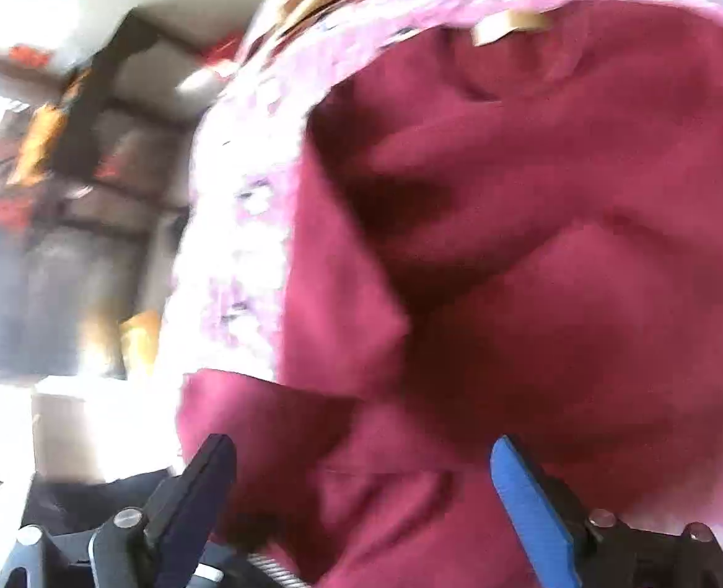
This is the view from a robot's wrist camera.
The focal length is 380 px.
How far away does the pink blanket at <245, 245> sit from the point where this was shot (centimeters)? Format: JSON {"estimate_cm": 39.1}
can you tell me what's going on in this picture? a dark red long-sleeved top is spread out on a pink and white patterned fabric, with gripper fingers at the bottom and a blurry room off to the left.
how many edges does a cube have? twelve edges
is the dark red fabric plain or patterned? plain, with some folds
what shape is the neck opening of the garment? it's rounded, like a curved crew neck.
